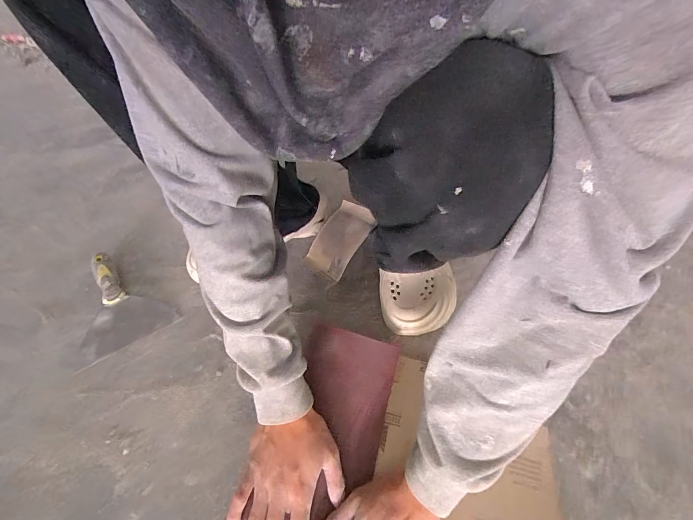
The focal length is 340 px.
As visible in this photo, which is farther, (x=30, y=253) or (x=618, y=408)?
(x=30, y=253)

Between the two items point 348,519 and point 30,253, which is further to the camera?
point 30,253

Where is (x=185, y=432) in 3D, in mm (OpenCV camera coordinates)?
(-198, 212, 417)

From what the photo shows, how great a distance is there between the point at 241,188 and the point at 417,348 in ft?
1.105

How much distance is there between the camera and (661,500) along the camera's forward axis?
374mm

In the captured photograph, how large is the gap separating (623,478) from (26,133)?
1353 millimetres

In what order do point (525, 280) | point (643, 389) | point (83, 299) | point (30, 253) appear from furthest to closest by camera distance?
point (30, 253)
point (83, 299)
point (643, 389)
point (525, 280)

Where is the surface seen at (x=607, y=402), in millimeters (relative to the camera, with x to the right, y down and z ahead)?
(342, 187, 445)

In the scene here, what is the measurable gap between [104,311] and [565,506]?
0.660 metres

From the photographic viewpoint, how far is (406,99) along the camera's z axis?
19.4 centimetres

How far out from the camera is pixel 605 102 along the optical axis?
0.532 ft

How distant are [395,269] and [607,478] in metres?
0.346

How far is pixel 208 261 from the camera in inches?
12.09

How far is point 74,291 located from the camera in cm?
55.7

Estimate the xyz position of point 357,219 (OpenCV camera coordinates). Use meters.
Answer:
(0.019, -0.067, 0.560)

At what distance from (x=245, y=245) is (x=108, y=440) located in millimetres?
317

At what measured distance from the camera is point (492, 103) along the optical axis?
0.570 feet

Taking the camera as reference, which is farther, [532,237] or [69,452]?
[69,452]

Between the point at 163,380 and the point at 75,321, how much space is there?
0.603ft

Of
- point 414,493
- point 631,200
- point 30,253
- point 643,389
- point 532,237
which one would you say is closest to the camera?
point 631,200

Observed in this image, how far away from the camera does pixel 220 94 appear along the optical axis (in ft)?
0.715

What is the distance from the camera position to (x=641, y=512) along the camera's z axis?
366mm

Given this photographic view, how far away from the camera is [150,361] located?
47.9cm
